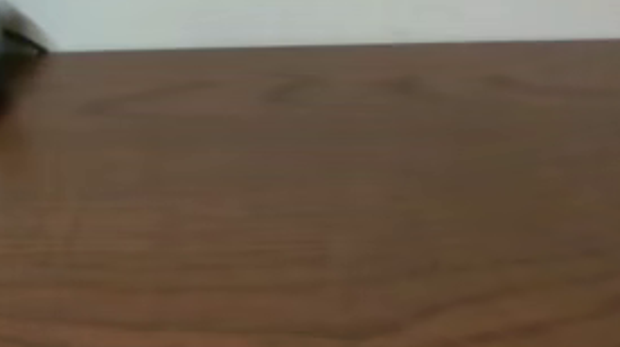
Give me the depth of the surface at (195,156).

~18.1 inches

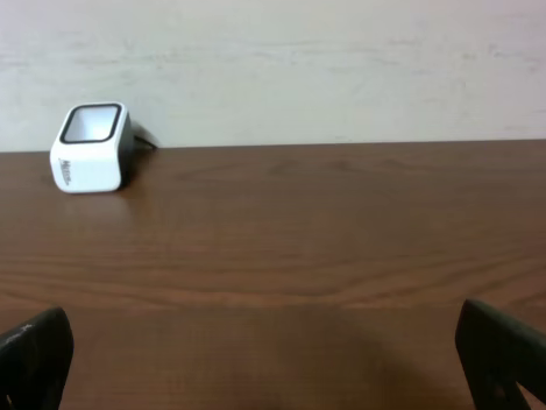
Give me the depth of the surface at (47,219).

~17.3 inches

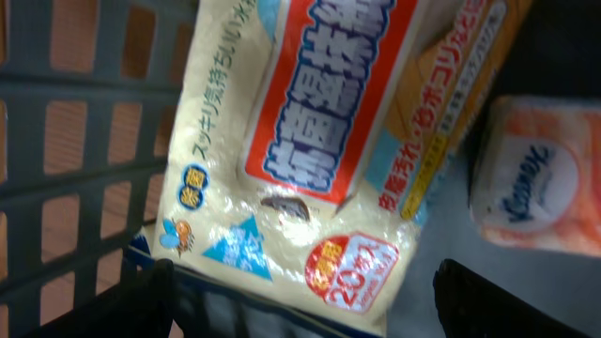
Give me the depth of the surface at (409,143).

~4.4 inches

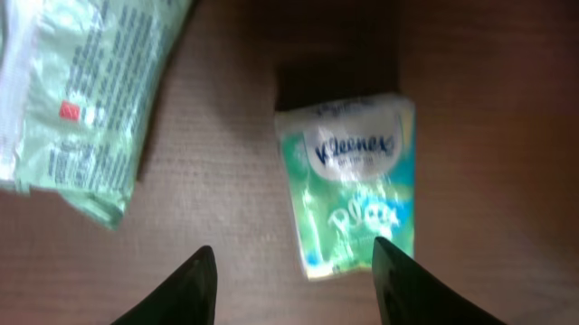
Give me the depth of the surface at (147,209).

~5.6 inches

